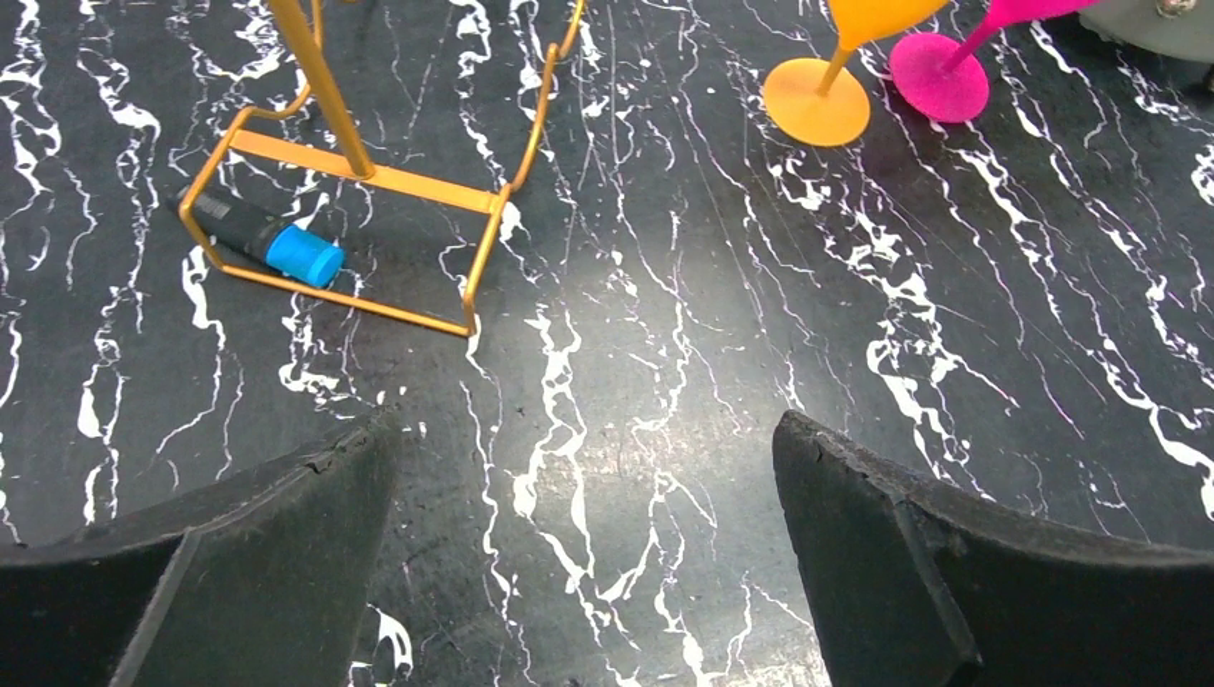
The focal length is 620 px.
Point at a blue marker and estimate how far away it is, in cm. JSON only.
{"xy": [259, 235], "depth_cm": 33.6}
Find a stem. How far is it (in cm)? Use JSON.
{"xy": [841, 53], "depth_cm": 37.7}
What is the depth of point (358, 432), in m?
0.124
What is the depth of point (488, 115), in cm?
39.6
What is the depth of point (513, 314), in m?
0.349
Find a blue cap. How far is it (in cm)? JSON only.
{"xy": [301, 254], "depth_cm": 33.5}
